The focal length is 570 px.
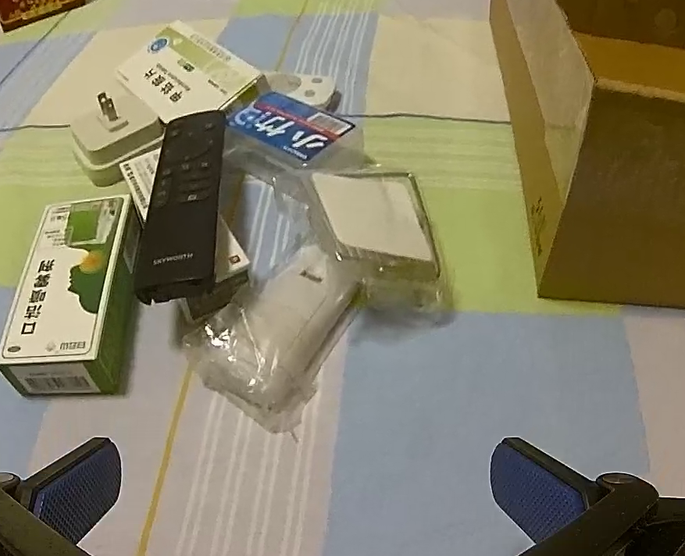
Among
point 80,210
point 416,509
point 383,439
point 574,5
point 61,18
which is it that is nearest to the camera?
point 416,509

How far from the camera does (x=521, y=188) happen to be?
0.354 meters

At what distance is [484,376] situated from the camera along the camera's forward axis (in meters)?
0.268

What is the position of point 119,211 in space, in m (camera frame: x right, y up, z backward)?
(-0.123, 0.038, -0.306)

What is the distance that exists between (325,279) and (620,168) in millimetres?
149

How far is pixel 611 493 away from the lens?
0.269ft

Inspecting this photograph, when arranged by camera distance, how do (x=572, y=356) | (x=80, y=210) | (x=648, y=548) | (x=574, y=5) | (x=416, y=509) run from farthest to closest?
1. (x=574, y=5)
2. (x=80, y=210)
3. (x=572, y=356)
4. (x=416, y=509)
5. (x=648, y=548)

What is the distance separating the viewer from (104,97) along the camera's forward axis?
36.6cm

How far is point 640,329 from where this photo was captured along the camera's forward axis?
11.05 inches

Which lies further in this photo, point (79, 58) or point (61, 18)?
point (61, 18)

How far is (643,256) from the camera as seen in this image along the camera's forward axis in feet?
0.857

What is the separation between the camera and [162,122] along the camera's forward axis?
15.01 inches

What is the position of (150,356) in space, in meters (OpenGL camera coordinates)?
(-0.095, -0.039, -0.280)

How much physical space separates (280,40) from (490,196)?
0.837ft

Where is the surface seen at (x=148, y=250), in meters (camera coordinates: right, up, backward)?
(-0.092, 0.014, -0.268)

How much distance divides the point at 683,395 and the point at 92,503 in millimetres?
267

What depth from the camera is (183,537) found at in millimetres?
220

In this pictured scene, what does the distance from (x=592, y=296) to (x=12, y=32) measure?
0.649 m

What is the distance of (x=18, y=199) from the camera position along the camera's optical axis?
14.43 inches

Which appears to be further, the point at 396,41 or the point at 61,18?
the point at 61,18

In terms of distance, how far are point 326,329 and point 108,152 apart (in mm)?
199

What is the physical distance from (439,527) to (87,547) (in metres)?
0.149

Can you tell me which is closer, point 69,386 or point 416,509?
point 416,509
